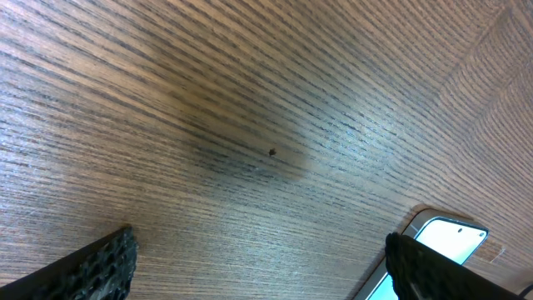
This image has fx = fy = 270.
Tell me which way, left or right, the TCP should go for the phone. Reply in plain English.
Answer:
In the photo, the phone is found to the right of the gripper.
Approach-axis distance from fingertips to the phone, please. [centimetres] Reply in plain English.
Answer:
Projected onto the approach axis, the distance from the fingertips to the phone comes to 5.3 centimeters.
